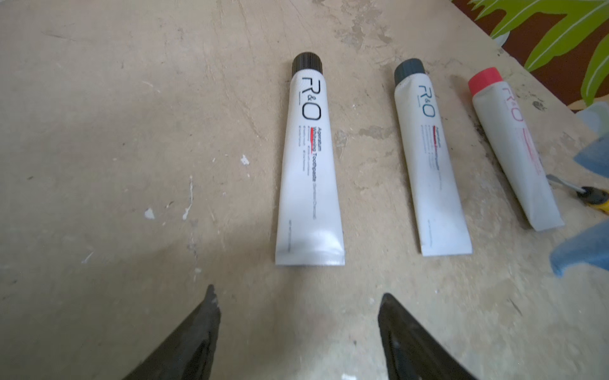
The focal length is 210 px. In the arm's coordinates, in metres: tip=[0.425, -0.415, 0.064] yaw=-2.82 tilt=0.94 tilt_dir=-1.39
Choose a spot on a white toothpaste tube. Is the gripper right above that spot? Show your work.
White toothpaste tube: pixel (309, 224)
Going straight down, the gripper lands at: (288, 304)
Gap right in the picture ≈ 0.012 m
Gap up in the picture ≈ 0.046 m
Picture right, in the arm's axes = (cos(yaw), sin(yaw)) = (cos(-2.82), sin(-2.82)) = (-0.949, -0.316)
Picture up, in the arm's axes = (-sin(yaw), cos(yaw)) = (0.316, -0.949)
Move = gap right × picture right + gap up × picture up = 0.012 × (-0.949, -0.316) + 0.046 × (0.316, -0.949) = (0.003, -0.047) m
Goal = tip + move = (0.425, -0.415) + (0.003, -0.047) = (0.428, -0.462) m
Length of the move = √(0.003² + (-0.047)²) = 0.047 m
Lined up (within 0.02 m)? 0.047 ≥ 0.02, so no
